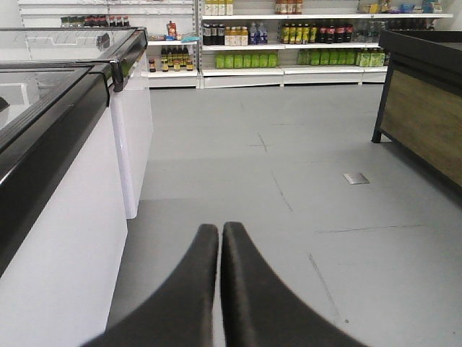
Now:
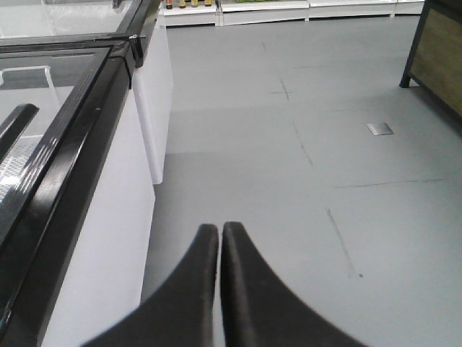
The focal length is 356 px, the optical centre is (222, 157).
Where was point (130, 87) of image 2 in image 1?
[107, 105]
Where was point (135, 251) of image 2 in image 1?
[101, 276]
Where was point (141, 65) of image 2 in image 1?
[121, 90]
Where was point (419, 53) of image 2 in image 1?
[387, 111]
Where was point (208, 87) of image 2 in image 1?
[187, 140]
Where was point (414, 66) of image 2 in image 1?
[384, 122]
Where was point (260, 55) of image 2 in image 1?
[239, 113]
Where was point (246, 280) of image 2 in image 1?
on the gripper
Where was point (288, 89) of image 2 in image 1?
[266, 142]
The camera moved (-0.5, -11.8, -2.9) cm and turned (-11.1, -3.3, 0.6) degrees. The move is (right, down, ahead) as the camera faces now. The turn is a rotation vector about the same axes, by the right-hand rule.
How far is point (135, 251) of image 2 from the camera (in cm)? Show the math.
Same point in image 1: (101, 276)
Lens distortion: small
Without the rotation = (101, 276) rotated by (11.1, 3.3, -0.6) degrees = (129, 203)
Parallax in y = 203 - 251 = -48 px
Pixels from centre = 203 - 157 = 46 px
Depth = (focal length * move down - pixels from centre * move ahead) / parallax = (356 * (-11.8) - 46 * (-2.9)) / (-48) = (-4200.8 - (-133.4)) / (-48) = -4067.4 / (-48) = 84.7 cm
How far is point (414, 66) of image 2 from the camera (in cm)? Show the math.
Same point in image 1: (384, 122)
Lens distortion: small
Without the rotation = (384, 122) rotated by (11.1, 3.3, -0.6) degrees = (416, 46)
Parallax in y = 46 - 66 = -20 px
Pixels from centre = 46 - 157 = -111 px
Depth = (focal length * move down - pixels from centre * move ahead) / parallax = (356 * (-11.8) - (-111) * (-2.9)) / (-20) = (-4200.8 - 321.9) / (-20) = -4522.7 / (-20) = 226.1 cm
